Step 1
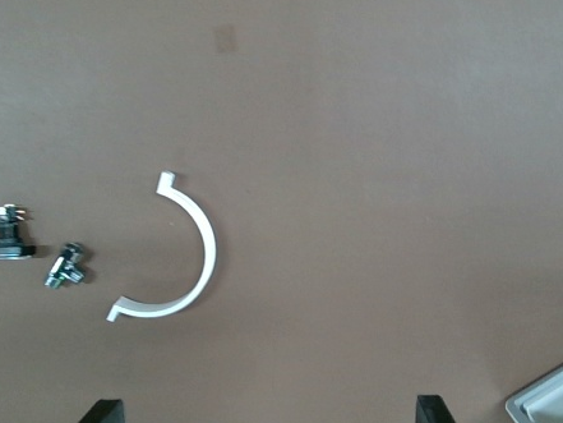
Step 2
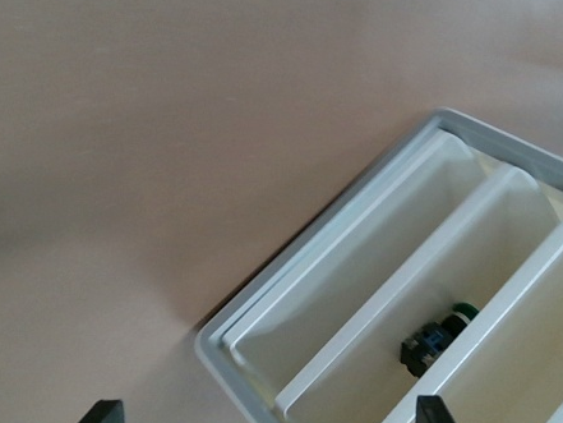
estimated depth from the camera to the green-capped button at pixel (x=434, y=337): 427 millimetres
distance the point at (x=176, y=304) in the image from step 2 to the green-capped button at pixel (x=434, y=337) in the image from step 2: 227 millimetres
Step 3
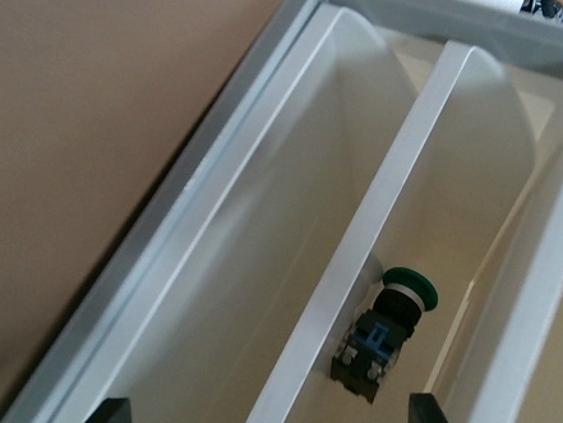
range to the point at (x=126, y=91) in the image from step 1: 583 millimetres
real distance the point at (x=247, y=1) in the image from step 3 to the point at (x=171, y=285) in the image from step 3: 121 millimetres
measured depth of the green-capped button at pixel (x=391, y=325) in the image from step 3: 288 millimetres
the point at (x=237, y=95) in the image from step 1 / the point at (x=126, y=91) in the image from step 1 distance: 127 millimetres
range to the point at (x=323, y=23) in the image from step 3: 227 millimetres
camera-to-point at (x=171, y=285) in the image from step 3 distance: 192 millimetres
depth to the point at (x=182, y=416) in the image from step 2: 425 millimetres
